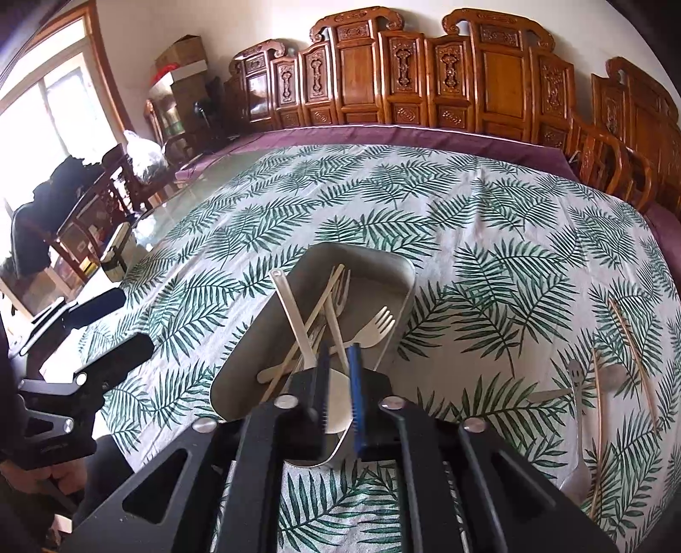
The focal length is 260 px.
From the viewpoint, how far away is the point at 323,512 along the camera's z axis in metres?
0.158

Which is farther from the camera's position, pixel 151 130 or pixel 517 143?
pixel 151 130

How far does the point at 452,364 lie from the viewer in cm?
22.7

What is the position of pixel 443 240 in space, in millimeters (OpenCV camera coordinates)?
(143, -63, 336)

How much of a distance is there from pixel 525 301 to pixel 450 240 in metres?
0.133

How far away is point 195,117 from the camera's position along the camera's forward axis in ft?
4.377

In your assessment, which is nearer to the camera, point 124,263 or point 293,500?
point 293,500

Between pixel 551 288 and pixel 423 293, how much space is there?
0.571ft

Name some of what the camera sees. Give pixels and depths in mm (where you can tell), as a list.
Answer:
- metal tray (396,272): 263 mm
- white spoon (294,315)
- pale fork (377,326): 255 mm
- metal spoon (579,421)

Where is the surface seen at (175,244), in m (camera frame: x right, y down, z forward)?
(-0.352, -0.093, 0.483)

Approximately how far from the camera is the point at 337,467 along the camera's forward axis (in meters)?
0.185

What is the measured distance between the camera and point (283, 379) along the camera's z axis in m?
0.245

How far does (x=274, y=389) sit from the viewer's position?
0.777 feet

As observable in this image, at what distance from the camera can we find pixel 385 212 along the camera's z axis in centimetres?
39.9

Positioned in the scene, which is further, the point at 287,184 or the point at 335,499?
the point at 287,184

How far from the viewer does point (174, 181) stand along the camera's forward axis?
1362 millimetres

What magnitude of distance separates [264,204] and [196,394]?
38.1cm

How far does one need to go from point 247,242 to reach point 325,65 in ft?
4.174
